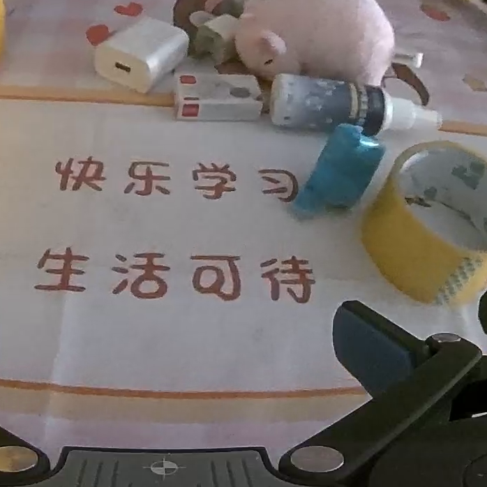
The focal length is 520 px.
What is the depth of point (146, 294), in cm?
23.8
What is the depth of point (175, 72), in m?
0.36
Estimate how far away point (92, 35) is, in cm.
39.1
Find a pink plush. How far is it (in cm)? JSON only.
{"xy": [312, 28], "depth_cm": 32.0}
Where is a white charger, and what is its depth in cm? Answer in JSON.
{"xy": [146, 50], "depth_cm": 33.2}
